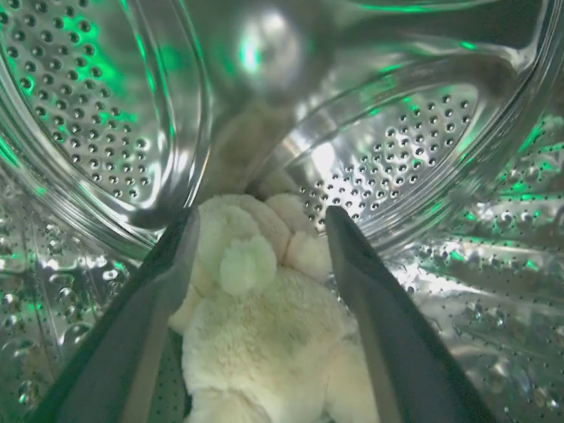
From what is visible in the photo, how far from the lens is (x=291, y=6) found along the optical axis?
0.241 metres

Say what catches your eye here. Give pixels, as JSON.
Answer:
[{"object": "fluffy cream stuffed toy", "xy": [262, 335]}, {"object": "perforated steel drum", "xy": [75, 101]}]

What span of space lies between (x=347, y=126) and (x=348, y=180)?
0.179 ft

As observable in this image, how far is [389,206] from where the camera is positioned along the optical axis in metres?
0.339

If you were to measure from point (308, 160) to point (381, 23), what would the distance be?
0.136 meters

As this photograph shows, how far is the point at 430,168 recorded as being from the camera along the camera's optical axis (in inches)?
13.00

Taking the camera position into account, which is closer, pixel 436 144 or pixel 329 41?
pixel 329 41

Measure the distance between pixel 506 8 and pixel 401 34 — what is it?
0.301 ft

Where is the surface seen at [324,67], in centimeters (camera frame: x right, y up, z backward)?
(3.6, 12.9, -27.9)

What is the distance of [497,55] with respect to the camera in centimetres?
28.8

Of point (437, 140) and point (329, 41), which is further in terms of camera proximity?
point (437, 140)

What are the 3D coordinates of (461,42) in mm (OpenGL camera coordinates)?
(164, 155, -284)

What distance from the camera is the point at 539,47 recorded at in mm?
279

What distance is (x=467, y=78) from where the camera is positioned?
11.85 inches

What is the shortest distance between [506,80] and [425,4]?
0.361 feet

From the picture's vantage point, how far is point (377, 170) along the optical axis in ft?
1.081

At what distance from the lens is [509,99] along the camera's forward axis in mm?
302
